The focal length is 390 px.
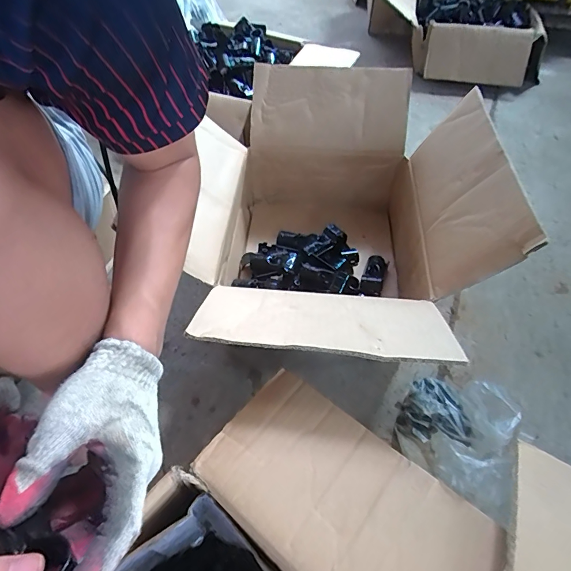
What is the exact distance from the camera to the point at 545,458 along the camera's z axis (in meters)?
0.354

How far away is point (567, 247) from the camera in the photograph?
2.325ft

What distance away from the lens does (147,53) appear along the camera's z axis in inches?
8.94

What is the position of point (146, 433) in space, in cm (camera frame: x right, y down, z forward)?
(-9.8, 10.4, 27.8)

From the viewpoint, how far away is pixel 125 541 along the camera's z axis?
0.771 ft

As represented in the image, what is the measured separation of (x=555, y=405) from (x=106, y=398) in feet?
1.863

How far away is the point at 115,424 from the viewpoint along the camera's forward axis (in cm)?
27.0

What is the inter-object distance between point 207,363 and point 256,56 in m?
0.740

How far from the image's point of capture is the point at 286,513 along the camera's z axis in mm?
336

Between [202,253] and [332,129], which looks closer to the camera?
[202,253]

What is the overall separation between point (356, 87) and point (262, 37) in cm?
42.9

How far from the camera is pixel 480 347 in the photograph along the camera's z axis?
60.1 centimetres

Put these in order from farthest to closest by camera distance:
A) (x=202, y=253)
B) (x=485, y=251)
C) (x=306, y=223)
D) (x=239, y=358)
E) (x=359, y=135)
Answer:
1. (x=306, y=223)
2. (x=359, y=135)
3. (x=239, y=358)
4. (x=202, y=253)
5. (x=485, y=251)

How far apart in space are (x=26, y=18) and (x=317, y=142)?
57.0 cm

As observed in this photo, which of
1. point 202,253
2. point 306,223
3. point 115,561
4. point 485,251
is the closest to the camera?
point 115,561

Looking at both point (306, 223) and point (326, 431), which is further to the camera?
point (306, 223)

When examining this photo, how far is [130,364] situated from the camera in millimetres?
304

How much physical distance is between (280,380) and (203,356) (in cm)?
19.3

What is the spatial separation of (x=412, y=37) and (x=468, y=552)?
1.365 meters

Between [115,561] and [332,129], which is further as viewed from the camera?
[332,129]

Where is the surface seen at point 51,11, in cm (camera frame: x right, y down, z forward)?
(-10.3, -12.1, 17.3)

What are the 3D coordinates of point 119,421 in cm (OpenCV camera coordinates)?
(-11.5, 9.4, 27.2)

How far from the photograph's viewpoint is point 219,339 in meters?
0.368
